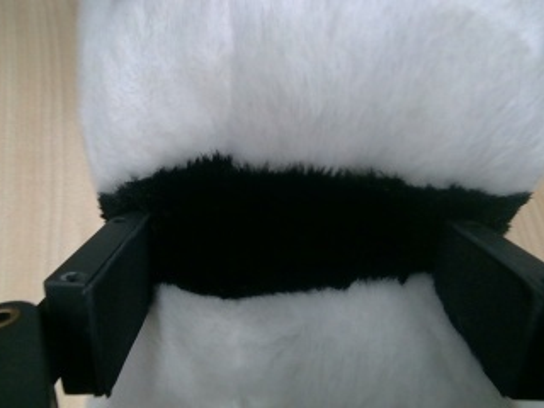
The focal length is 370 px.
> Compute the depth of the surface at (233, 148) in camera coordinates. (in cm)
8.5
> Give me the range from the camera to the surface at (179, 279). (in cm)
9.7
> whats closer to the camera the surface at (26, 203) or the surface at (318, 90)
surface at (318, 90)
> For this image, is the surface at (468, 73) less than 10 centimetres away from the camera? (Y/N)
Y
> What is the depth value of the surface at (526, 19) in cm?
8.0
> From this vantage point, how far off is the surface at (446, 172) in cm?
8.9
